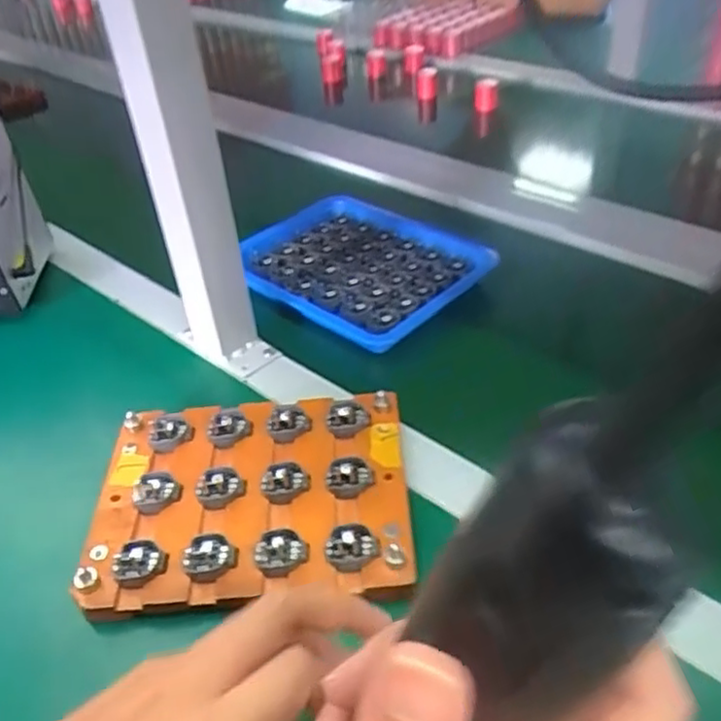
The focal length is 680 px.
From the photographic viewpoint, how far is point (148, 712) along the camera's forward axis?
24.2 centimetres

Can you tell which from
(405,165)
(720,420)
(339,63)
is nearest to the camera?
(720,420)

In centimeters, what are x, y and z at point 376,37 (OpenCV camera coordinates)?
(2.7, -54.0, 113.5)

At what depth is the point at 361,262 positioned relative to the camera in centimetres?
63.4

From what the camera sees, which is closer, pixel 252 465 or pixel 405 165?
pixel 252 465

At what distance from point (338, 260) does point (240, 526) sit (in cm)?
31.7

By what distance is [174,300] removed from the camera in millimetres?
641

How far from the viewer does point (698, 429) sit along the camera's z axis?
0.744 metres

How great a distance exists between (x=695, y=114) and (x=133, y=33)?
767mm

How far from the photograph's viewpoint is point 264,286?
604mm

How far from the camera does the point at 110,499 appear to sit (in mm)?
421

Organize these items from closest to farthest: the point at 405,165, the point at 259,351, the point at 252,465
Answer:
the point at 252,465
the point at 259,351
the point at 405,165

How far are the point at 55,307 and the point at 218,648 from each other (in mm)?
449

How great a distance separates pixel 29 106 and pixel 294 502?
1.149 meters

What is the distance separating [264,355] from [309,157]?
1.474 feet

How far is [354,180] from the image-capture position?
86.6cm

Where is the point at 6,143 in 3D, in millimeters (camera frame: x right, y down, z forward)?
(-328, -201, 630)

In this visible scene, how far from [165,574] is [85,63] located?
1178 millimetres

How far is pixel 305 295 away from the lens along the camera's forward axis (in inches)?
23.74

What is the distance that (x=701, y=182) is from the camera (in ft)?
3.226

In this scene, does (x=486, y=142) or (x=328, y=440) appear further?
(x=486, y=142)

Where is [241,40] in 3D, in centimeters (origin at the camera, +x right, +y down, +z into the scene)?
(-25.5, -68.7, 145.7)

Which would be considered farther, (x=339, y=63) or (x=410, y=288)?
(x=339, y=63)
